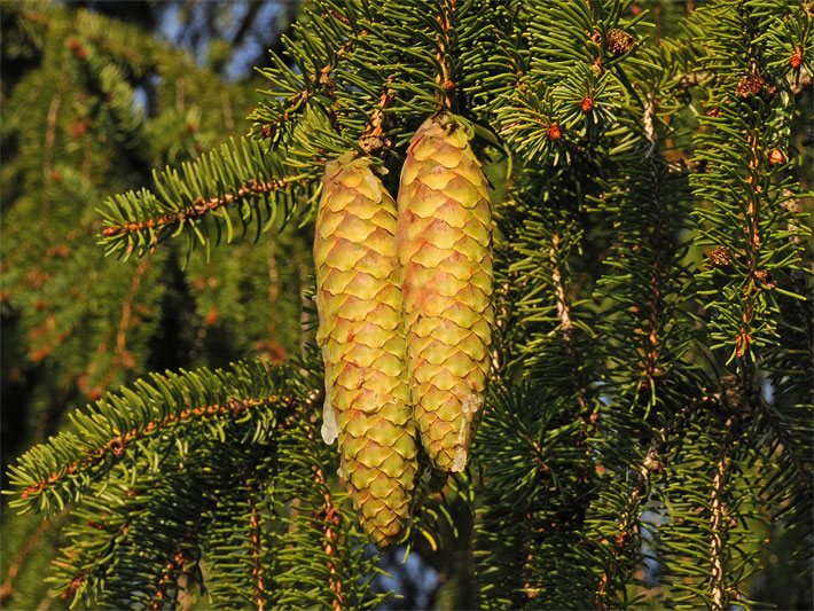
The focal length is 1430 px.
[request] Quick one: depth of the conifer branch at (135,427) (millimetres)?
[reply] Approx. 451mm.
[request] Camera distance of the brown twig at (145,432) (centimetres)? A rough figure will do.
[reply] Approx. 45cm.
